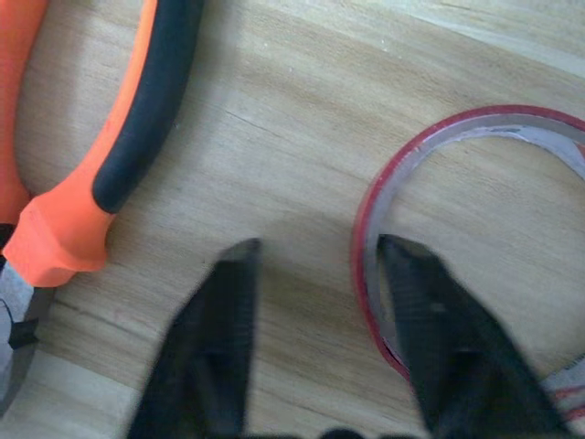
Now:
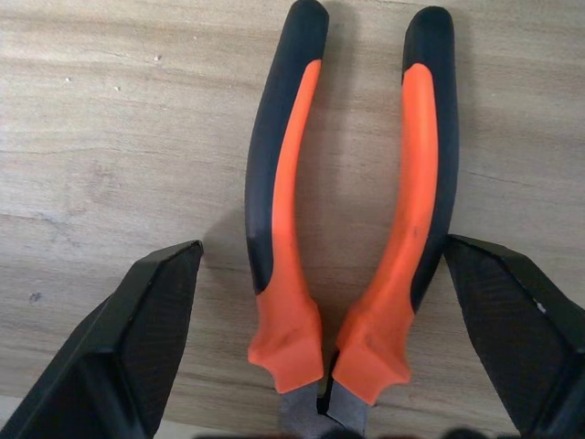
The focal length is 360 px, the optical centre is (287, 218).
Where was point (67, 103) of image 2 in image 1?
out of view
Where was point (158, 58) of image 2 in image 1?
out of view
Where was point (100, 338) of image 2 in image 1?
on the gripper
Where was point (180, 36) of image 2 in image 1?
out of view
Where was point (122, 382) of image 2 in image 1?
on the gripper
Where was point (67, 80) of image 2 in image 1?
out of view
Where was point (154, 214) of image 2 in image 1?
out of view
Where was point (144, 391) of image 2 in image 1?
on the gripper
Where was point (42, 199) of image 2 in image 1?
out of view
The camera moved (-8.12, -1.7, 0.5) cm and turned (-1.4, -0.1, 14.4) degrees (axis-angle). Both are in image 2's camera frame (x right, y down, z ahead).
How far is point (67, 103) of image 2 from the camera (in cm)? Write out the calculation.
In image 1: out of view, so can't triangulate
Depth by eye ≈ 11.1 cm
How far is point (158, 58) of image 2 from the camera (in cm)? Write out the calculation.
In image 1: out of view, so can't triangulate
Depth by eye ≈ 11.0 cm
